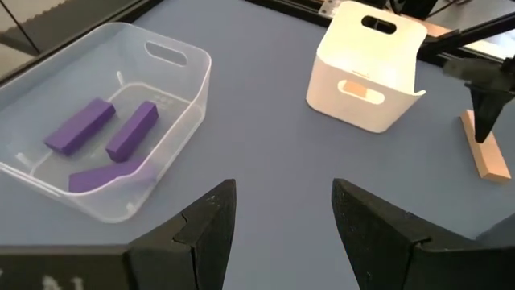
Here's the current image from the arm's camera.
### Ignore everything else; how wide is the purple bar @ (65, 141), in centimetres? Leave out the unit.
3.0

### Length of the purple bar @ (65, 141) (longest side), in centimetres? Leave out the unit.
7.5

